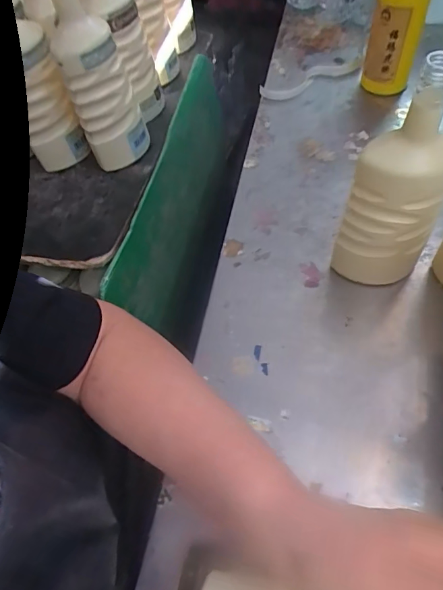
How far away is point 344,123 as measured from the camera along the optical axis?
2.244ft

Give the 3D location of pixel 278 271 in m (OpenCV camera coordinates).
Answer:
(0.074, -0.031, 0.541)

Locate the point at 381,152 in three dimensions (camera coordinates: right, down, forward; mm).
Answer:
(150, -133, 390)

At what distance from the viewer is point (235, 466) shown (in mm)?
262

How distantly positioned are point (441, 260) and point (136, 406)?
39.0 centimetres

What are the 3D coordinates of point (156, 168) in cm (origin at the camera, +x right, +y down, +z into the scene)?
(-8.7, -17.1, 58.4)

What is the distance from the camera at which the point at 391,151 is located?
385mm

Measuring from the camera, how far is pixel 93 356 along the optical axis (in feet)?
1.080

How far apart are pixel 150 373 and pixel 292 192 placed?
38.2 cm

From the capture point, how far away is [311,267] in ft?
1.763

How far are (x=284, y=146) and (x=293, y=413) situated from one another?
415mm

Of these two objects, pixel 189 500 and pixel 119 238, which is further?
pixel 119 238

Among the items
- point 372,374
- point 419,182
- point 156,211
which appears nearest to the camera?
point 419,182

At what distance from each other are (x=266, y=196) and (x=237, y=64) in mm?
806

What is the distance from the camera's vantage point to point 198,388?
0.315m

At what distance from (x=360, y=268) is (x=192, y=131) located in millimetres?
367

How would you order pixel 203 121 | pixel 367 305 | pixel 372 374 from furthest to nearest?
pixel 203 121 → pixel 367 305 → pixel 372 374

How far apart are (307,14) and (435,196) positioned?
2.007 ft

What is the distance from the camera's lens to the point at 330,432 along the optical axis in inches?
16.60

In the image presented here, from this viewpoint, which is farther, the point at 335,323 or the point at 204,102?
the point at 204,102

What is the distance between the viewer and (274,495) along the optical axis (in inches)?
9.65

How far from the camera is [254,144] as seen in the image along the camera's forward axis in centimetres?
67.1
